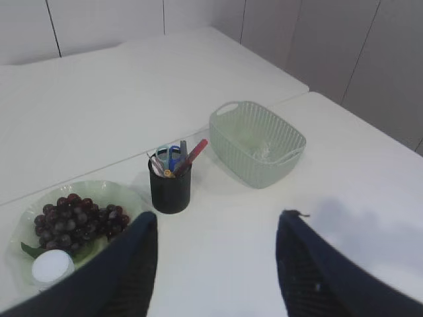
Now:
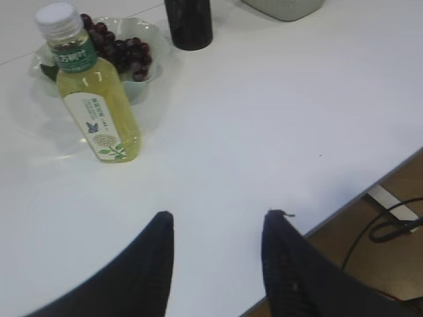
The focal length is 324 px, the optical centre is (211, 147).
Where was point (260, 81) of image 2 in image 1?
[231, 261]
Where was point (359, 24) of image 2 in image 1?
[320, 199]
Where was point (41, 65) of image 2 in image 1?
[23, 244]
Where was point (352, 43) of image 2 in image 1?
[314, 221]
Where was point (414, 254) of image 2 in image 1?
out of view
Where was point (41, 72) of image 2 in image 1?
[21, 248]
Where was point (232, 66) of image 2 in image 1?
[207, 238]
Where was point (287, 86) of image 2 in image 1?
[255, 270]
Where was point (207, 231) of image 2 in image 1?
out of view
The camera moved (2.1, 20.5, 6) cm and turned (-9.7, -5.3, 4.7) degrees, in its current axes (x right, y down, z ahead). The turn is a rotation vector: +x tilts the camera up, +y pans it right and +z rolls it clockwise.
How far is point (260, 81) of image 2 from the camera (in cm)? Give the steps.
Same point in image 1: (231, 261)
Lens distortion: small
Corrected for the turn = (231, 261) rotated by (9.7, 5.3, -4.7) degrees = (267, 200)
Shift in y = 200 - 81 = 119 px
Pixels from centre = 200 - 147 = 53 px
Depth = (focal length * move down - pixels from centre * move ahead) / shift = (324 * 20.5 - 53 * 6) / 119 = (6642 - 318) / 119 = 6324 / 119 = 53.1 cm
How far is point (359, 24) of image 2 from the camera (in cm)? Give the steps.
Same point in image 1: (320, 199)
Lens distortion: small
Corrected for the turn = (320, 199) rotated by (9.7, 5.3, -4.7) degrees = (355, 134)
Shift in y = 134 - 24 = 110 px
Pixels from centre = 134 - 147 = -13 px
Depth = (focal length * move down - pixels from centre * move ahead) / shift = (324 * 20.5 - (-13) * 6) / 110 = (6642 - (-78)) / 110 = 6720 / 110 = 61.1 cm
